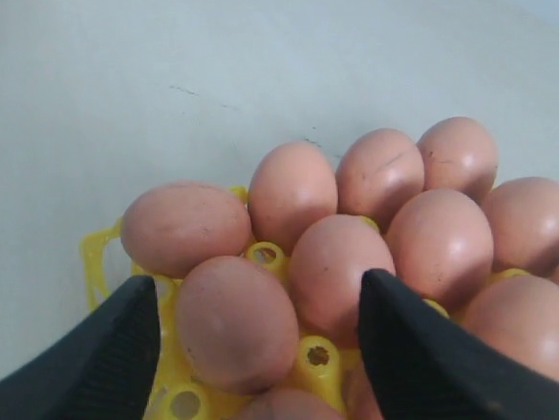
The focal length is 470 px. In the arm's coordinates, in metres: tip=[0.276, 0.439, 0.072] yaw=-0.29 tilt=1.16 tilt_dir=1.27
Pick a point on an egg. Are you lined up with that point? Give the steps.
Egg: pixel (234, 323)
Where the gripper would land if it went straight down: (250, 382)
Gap right in the picture ≈ -0.006 m
Gap up in the picture ≈ 0.016 m
Picture right, in the arm's axes = (cos(yaw), sin(yaw)) = (cos(-0.29), sin(-0.29)) = (0.958, -0.286)
Picture up, in the arm's axes = (-sin(yaw), cos(yaw)) = (0.286, 0.958)
Move = gap right × picture right + gap up × picture up = -0.006 × (0.958, -0.286) + 0.016 × (0.286, 0.958) = (-0.001, 0.017) m
New position = tip + move = (0.276, 0.439) + (-0.001, 0.017) = (0.275, 0.456) m
Distance to move = √((-0.001)² + 0.017²) = 0.017 m
Lined up (within 0.02 m)? 0.017 < 0.02, so yes
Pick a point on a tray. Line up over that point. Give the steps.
Tray: pixel (101, 252)
Where the gripper would land if it went straight down: (250, 382)
Gap right in the picture ≈ -0.068 m
Gap up in the picture ≈ 0.070 m
Picture right, in the arm's axes = (cos(yaw), sin(yaw)) = (cos(-0.29), sin(-0.29)) = (0.958, -0.286)
Picture up, in the arm's axes = (-sin(yaw), cos(yaw)) = (0.286, 0.958)
Move = gap right × picture right + gap up × picture up = -0.068 × (0.958, -0.286) + 0.070 × (0.286, 0.958) = (-0.045, 0.087) m
New position = tip + move = (0.276, 0.439) + (-0.045, 0.087) = (0.231, 0.526) m
Distance to move = √((-0.045)² + 0.087²) = 0.098 m
Lined up before moving (within 0.02 m)? 0.098 ≥ 0.02, so no
